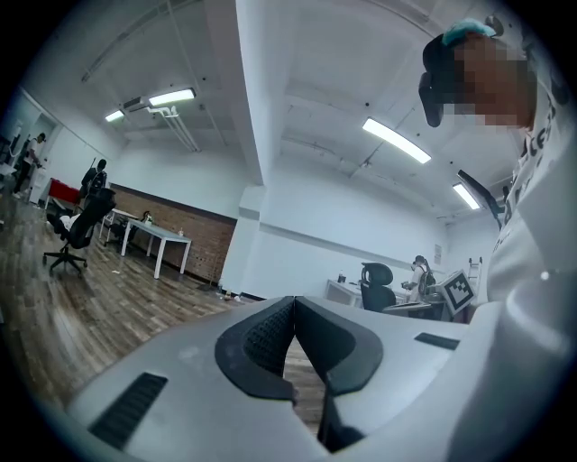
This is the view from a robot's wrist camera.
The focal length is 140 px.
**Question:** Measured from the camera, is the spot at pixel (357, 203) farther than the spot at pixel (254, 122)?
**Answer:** Yes

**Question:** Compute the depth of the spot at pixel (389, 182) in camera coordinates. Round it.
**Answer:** 268cm

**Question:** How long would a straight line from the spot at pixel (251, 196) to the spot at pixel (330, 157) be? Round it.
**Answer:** 181cm

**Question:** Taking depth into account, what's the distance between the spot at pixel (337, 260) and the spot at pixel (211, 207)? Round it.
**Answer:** 282cm

